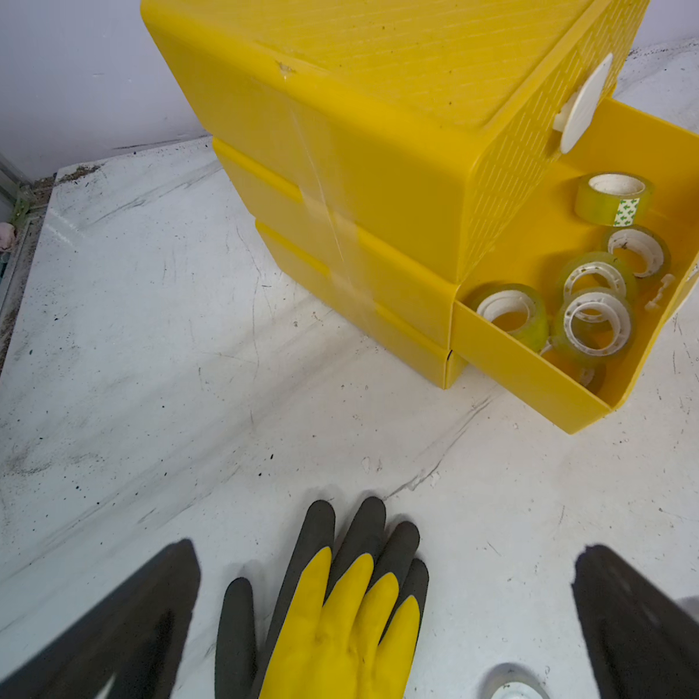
### Give the horizontal offset in the image from the fingertips to the glove @ column 343, row 617.
a) left 1.2 inches
b) right 1.2 inches
a

### Determine the axial distance between the fingertips and the open drawer @ column 518, row 364.
a) 3.4 inches
b) 2.4 inches
c) 6.9 inches
d) 4.8 inches
d

### How deep is the glove @ column 343, row 617 relative to the fingertips, in the gripper's pointing direction?
a) 3.5 inches
b) 7.5 inches
a

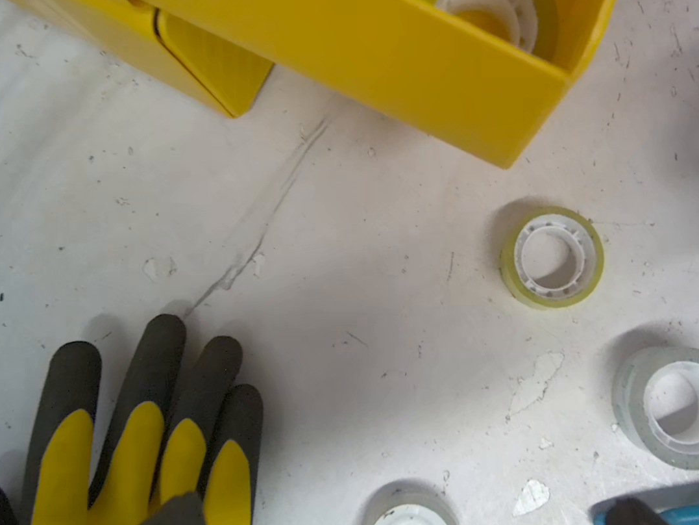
### Give the horizontal offset in the image from the fingertips to the yellow-tinted roll @ column 552, row 256.
a) left 2.7 inches
b) right 2.7 inches
b

### Determine the axial distance between the fingertips and the drawer @ column 369, row 38.
a) 1.2 inches
b) 0.4 inches
c) 2.1 inches
d) 0.7 inches
c

### How deep is the yellow-tinted roll @ column 552, row 256 relative to the fingertips, in the gripper's pointing direction?
a) 5.0 inches
b) 2.5 inches
a

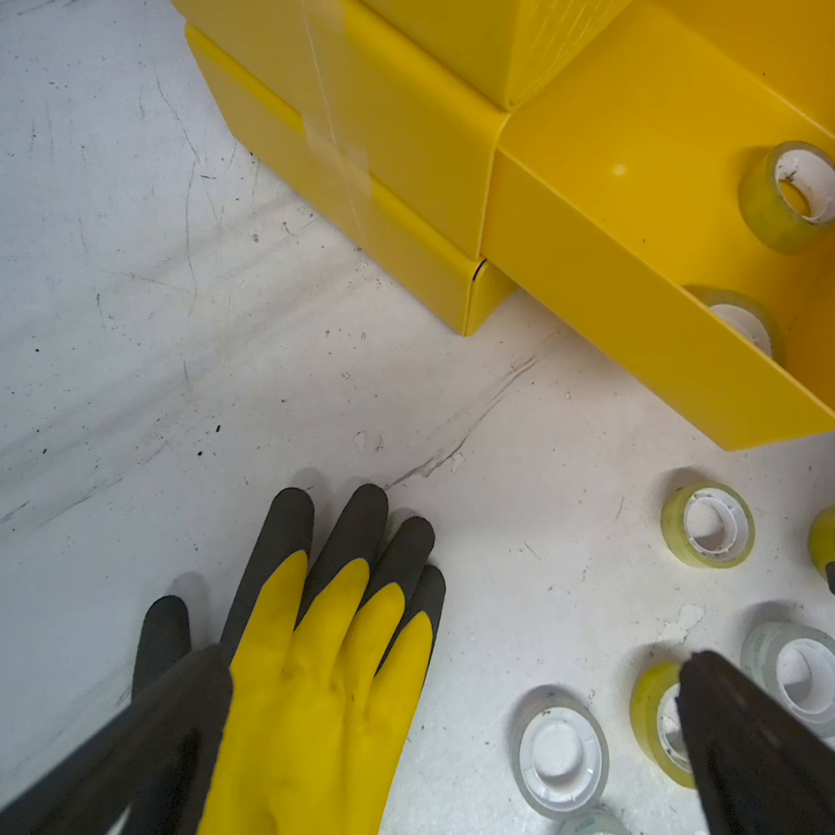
### Give the horizontal offset in the image from the fingertips to the yellow glove @ column 323, row 687.
a) right 2.4 inches
b) left 2.4 inches
b

### Determine the axial distance between the fingertips and the yellow glove @ column 323, row 687.
a) 2.9 inches
b) 1.9 inches
a

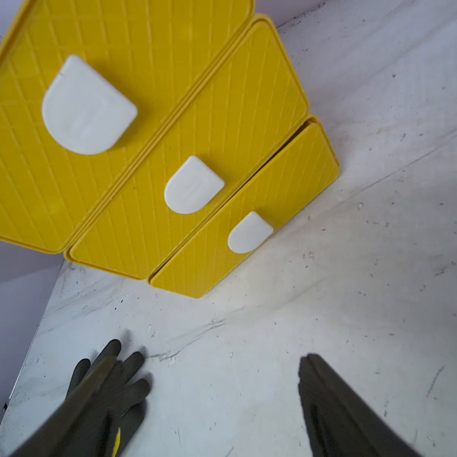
### Give the horizontal offset in the image from the fingertips to the lowest drawer @ column 290, row 178.
a) left 2.5 inches
b) right 2.5 inches
b

### Determine the axial distance between the fingertips and the lowest drawer @ column 290, row 178.
a) 16.9 inches
b) 5.4 inches
c) 9.5 inches
d) 3.0 inches
b

